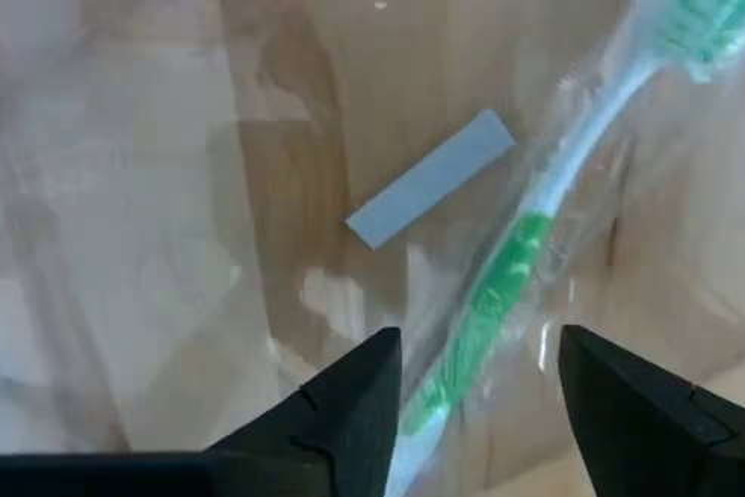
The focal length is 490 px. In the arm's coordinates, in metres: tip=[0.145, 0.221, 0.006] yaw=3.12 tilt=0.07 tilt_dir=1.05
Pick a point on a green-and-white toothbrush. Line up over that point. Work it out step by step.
Green-and-white toothbrush: pixel (546, 227)
Where the gripper would land: (490, 327)
Gap right in the image ≈ 0.012 m
Gap up in the image ≈ 0.025 m
Image right, in the arm's axes = (cos(yaw), sin(yaw)) = (cos(3.12), sin(3.12)) = (-1.000, 0.022)
Image up, in the arm's axes = (-sin(yaw), cos(yaw)) = (-0.022, -1.000)
Move = gap right × image right + gap up × image up = 0.012 × (-1.000, 0.022) + 0.025 × (-0.022, -1.000) = (-0.013, -0.025) m
New position = tip + move = (0.145, 0.221) + (-0.013, -0.025) = (0.132, 0.196) m
Length of the move = √((-0.013)² + (-0.025)²) = 0.028 m
Lined up before the move (within 0.02 m)? 0.028 ≥ 0.02, so no
